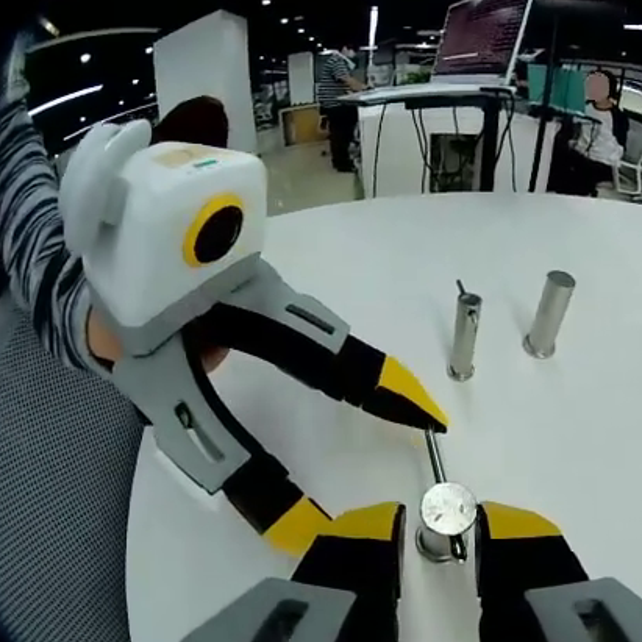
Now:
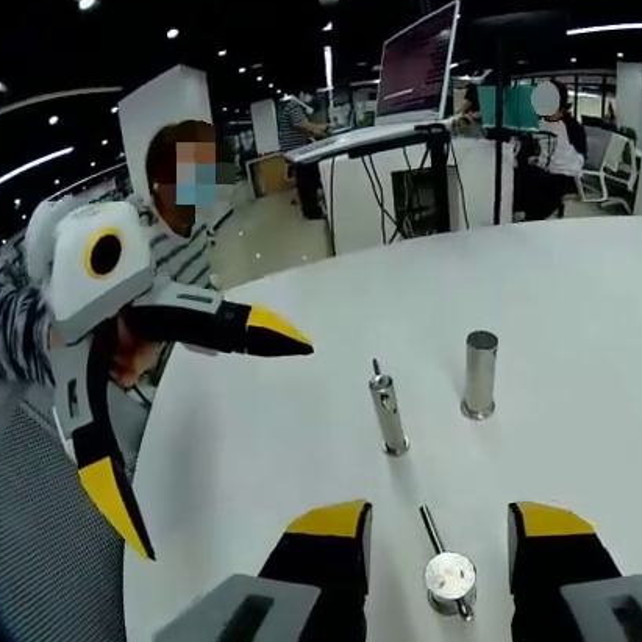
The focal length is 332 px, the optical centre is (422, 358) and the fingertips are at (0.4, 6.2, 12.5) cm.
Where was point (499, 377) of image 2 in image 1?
[565, 320]
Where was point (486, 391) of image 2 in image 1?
[552, 331]
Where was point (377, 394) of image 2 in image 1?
[464, 308]
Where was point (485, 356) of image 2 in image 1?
[562, 294]
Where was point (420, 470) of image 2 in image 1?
[481, 398]
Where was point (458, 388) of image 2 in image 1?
[523, 323]
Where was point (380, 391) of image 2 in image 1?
[469, 306]
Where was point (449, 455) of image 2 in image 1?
[508, 387]
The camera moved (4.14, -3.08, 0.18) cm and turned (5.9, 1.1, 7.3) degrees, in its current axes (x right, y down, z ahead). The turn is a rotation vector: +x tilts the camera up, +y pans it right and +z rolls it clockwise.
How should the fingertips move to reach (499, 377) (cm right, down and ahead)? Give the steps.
Match in image 1: (565, 320)
Lens distortion: too large to triangulate
Depth by eye ≈ 26.6 cm
Right of the camera = (x - centre x) · depth / focal length = (499 - 422) · 26.6 / 332 = 6.2 cm
Down from the camera = (y - centre y) · depth / focal length = (377 - 358) · 26.6 / 332 = 1.5 cm
Offset = (right, down, depth) - fingertips = (6.2, 1.5, 26.6) - (0.4, 6.2, 12.5) = (5.8, -4.7, 14.1) cm
Would the fingertips close on that exact spot? no
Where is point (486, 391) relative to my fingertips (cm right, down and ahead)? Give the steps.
Match in image 1: (552, 331)
Lens distortion: too large to triangulate
Depth by eye ≈ 22.1 cm
Right of the camera = (x - centre x) · depth / focal length = (486 - 422) · 22.1 / 332 = 4.3 cm
Down from the camera = (y - centre y) · depth / focal length = (391 - 358) · 22.1 / 332 = 2.2 cm
Offset = (right, down, depth) - fingertips = (4.3, 2.2, 22.1) - (0.4, 6.2, 12.5) = (3.9, -4.0, 9.6) cm
Would the fingertips close on that exact spot? no
